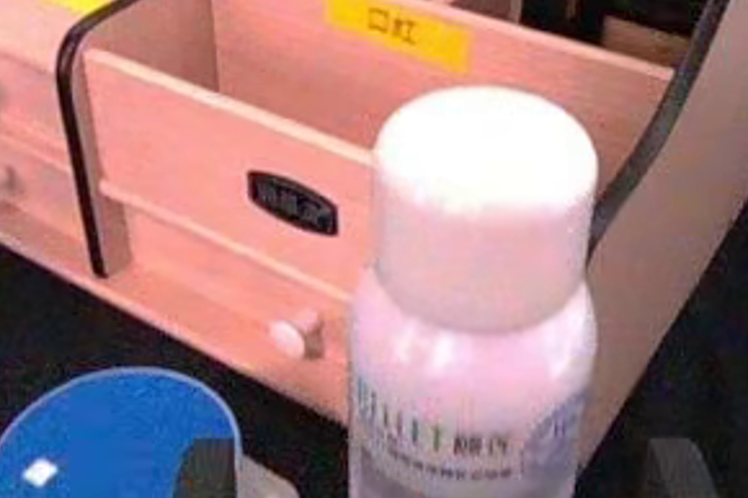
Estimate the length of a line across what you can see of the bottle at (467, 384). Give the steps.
Physical size ~ 3.9 cm
Endpoints: (353, 382), (587, 387)
Size in the image = sqrt((587 - 353)**2 + (387 - 382)**2) = 234 px
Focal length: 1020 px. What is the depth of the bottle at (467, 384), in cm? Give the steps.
Distance from the camera = focal length * physical size / size in the image = 1020 * 3.9 / 234 = 17.0 cm
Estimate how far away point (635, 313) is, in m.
0.28
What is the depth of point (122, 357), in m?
0.32
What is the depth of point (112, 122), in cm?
30.5
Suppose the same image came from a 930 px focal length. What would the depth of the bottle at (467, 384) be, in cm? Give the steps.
Distance from the camera = focal length * physical size / size in the image = 930 * 3.9 / 234 = 15.5 cm
